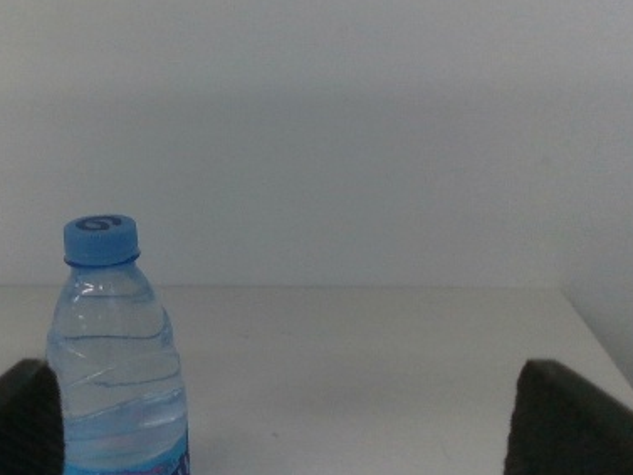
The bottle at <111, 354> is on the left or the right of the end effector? left
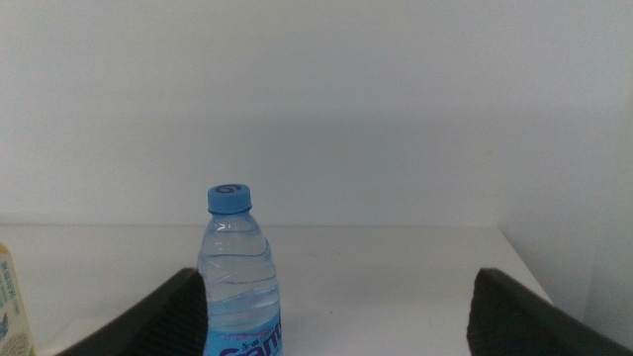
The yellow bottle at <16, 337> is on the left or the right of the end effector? left
